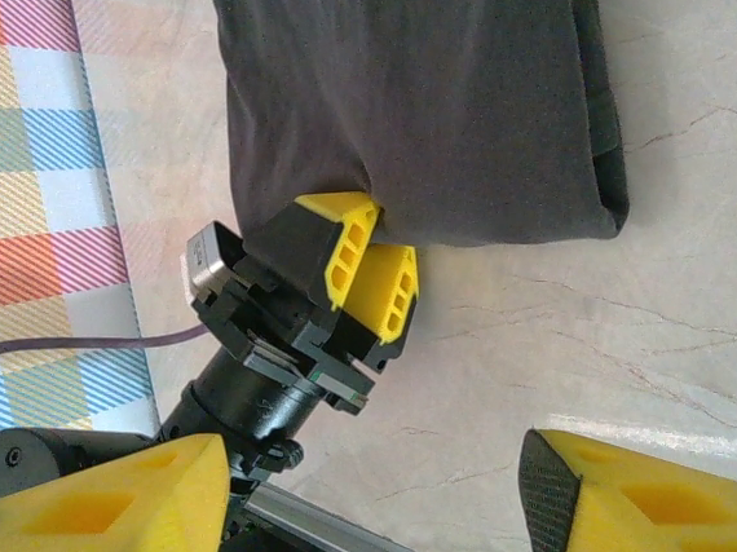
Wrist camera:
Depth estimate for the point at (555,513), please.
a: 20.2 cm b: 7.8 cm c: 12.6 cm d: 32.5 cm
b
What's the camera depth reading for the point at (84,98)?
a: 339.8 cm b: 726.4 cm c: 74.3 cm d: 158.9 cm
c
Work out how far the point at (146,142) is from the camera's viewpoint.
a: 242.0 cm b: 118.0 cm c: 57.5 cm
c
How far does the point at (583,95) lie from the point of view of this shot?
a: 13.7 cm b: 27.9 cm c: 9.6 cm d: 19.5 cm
d
